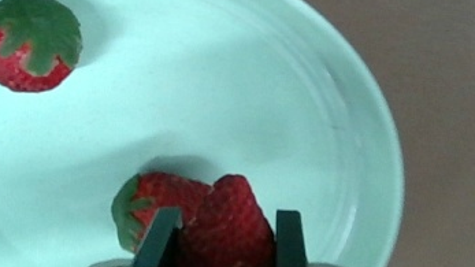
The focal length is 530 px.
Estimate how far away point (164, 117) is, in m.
0.197
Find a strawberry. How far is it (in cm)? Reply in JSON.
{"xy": [26, 40], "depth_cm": 15.4}
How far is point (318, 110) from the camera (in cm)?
19.4
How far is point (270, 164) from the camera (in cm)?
20.7
